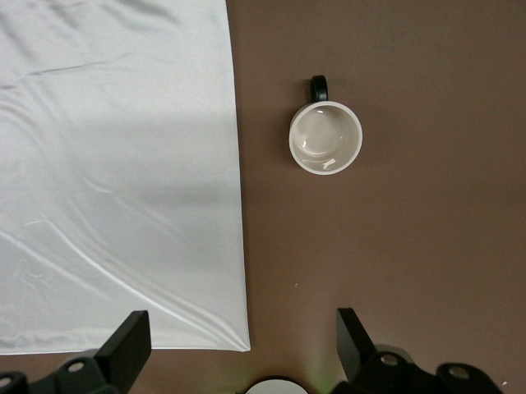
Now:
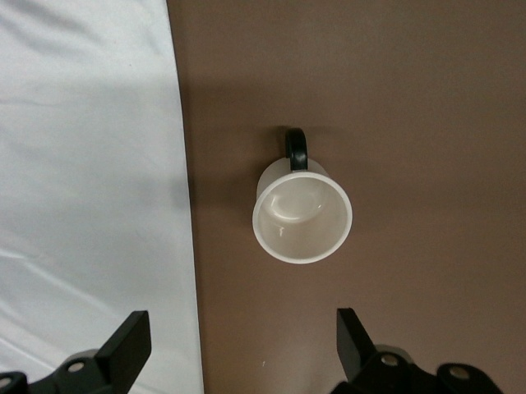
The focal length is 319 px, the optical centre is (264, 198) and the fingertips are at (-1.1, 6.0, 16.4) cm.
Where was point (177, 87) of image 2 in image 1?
[230, 51]
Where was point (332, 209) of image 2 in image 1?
[348, 138]
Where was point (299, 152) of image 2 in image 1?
[322, 91]
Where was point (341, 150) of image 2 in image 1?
[354, 96]
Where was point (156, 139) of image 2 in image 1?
[214, 92]
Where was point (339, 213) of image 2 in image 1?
[353, 137]
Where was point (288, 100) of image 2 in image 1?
[312, 58]
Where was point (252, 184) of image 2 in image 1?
[287, 125]
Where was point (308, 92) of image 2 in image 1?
[327, 51]
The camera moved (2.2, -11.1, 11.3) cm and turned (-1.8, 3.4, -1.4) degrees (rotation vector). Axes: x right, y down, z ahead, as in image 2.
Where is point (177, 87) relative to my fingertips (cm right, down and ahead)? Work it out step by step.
In image 1: (230, 51)
Lens distortion: small
Without the rotation = (230, 51) rotated by (1.8, -3.4, 1.4) degrees = (214, 36)
Shift in y = 36 − 87 = -51 px
Pixels from centre = 36 − 198 = -162 px
Depth = (focal length × move down − pixels from centre × move ahead) / shift = (319 × (-11.1) − (-162) × 11.3) / (-51) = (-3540.9 − (-1830.6)) / (-51) = -1710.3 / (-51) = 33.5 cm
Right of the camera ≈ -9.3 cm
Down from the camera ≈ -11.7 cm
From the fingertips = (right, down, depth) − fingertips = (-9.3, -11.7, 33.5) − (-1.1, 6.0, 16.4) = (-8.2, -17.7, 17.1) cm
Would the fingertips close on that exact spot? no
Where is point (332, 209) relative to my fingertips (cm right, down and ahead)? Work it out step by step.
In image 1: (348, 138)
Lens distortion: small
Without the rotation = (348, 138) rotated by (1.8, -3.4, 1.4) degrees = (330, 130)
Shift in y = 130 − 209 = -79 px
Pixels from centre = 130 − 198 = -68 px
Depth = (focal length × move down − pixels from centre × move ahead) / shift = (319 × (-11.1) − (-68) × 11.3) / (-79) = (-3540.9 − (-768.4)) / (-79) = -2772.5 / (-79) = 35.1 cm
Right of the camera = (x − centre x) × depth / focal length = (332 − 264) × 35.1 / 319 = 7.5 cm
Down from the camera = (y − centre y) × depth / focal length = (209 − 198) × 35.1 / 319 = 1.2 cm
From the fingertips = (right, down, depth) − fingertips = (7.5, 1.2, 35.1) − (-1.1, 6.0, 16.4) = (8.6, -4.8, 18.7) cm
Would the fingertips close on that exact spot? no
